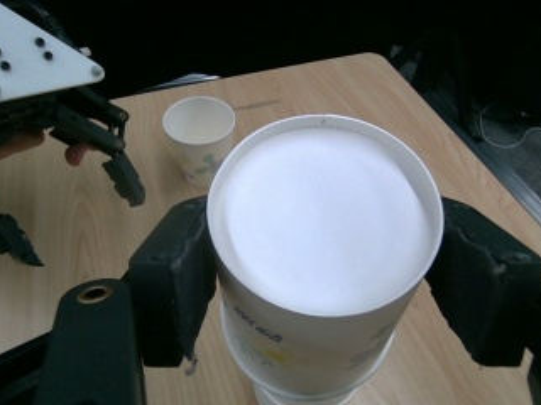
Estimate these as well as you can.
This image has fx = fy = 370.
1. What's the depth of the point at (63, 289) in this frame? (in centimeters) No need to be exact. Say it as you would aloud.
thirty-five centimetres
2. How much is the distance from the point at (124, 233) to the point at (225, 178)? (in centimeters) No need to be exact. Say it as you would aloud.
thirty-three centimetres
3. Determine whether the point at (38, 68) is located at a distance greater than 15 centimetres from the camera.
yes
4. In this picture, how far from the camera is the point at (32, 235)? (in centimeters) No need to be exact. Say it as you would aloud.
thirty-eight centimetres
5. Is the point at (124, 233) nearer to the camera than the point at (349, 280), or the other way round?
the point at (349, 280)
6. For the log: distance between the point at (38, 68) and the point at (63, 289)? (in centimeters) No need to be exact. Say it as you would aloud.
twenty-two centimetres
